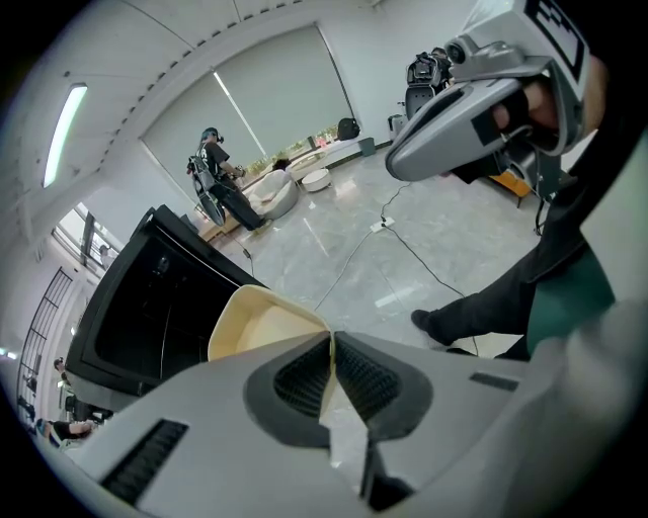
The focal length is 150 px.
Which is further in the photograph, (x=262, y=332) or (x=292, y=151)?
(x=292, y=151)

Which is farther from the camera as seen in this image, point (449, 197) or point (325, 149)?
point (325, 149)

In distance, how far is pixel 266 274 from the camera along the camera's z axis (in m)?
1.541

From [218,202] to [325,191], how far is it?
1.437 m

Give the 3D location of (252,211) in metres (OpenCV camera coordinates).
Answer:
(-0.996, -0.623, 1.916)

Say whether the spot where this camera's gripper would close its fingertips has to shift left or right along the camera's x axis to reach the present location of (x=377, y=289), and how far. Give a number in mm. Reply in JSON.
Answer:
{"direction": "right", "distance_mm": 351}

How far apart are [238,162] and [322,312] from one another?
9.313 ft

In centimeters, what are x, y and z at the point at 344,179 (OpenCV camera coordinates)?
(28.7, -119.4, 217.1)

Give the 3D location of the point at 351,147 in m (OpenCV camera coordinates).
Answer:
(0.478, -2.046, 2.442)

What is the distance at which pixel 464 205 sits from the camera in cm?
111.3

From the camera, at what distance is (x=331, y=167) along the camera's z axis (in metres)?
2.611

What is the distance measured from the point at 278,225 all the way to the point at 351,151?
6.431 ft

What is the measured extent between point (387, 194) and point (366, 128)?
1.698 metres

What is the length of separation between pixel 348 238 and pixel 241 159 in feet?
8.016

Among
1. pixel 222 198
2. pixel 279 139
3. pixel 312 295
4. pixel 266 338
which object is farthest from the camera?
pixel 279 139

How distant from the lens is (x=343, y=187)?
2.026m

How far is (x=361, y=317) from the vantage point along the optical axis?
959 mm

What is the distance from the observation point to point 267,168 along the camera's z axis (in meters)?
2.511

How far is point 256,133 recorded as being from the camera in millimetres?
2005

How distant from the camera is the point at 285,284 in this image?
1365 millimetres

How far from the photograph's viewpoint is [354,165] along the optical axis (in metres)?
2.375

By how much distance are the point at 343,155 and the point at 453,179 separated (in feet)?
6.274

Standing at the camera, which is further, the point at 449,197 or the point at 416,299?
the point at 449,197

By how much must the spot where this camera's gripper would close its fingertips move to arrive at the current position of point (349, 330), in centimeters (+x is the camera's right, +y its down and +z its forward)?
(14.8, 42.2, 82.3)

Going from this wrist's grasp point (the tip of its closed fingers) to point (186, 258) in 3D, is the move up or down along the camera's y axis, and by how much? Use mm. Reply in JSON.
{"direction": "up", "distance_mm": 51}

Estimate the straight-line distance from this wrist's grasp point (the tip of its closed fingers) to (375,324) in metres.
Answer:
0.924

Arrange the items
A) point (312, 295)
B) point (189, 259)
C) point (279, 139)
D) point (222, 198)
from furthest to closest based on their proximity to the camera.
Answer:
point (279, 139) > point (222, 198) > point (312, 295) > point (189, 259)
